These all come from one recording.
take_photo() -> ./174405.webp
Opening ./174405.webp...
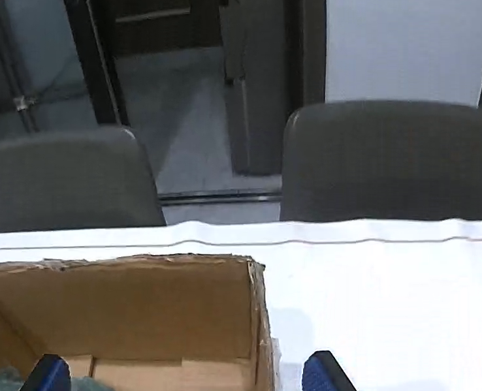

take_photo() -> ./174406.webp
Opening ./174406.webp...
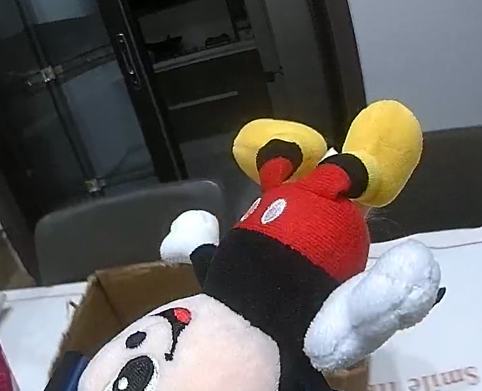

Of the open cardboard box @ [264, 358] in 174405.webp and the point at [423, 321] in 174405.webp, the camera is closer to the open cardboard box @ [264, 358] in 174405.webp.
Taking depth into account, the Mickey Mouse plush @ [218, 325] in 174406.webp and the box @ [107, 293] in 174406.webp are 0.31 metres apart.
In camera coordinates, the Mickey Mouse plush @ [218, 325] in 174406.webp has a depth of 0.10 metres.
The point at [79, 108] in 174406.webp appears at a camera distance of 1.46 metres.
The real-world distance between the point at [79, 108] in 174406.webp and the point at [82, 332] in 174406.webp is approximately 1.33 metres.
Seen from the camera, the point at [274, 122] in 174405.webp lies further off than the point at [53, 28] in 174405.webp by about 0.42 metres.
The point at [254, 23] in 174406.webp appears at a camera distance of 1.43 metres.
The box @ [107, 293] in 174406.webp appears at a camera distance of 0.38 metres.
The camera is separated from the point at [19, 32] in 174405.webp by 1.19 metres.
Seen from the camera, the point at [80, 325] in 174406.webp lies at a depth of 0.32 metres.
